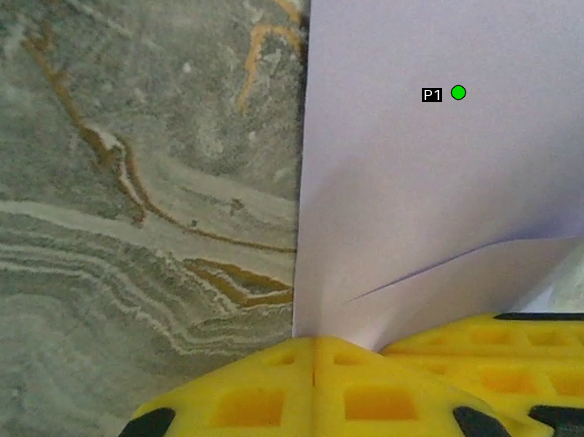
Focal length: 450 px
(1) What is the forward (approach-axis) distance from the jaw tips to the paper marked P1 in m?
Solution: Around 0.013 m forward.
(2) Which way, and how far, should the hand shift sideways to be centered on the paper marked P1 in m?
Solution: About 0.027 m to the right.
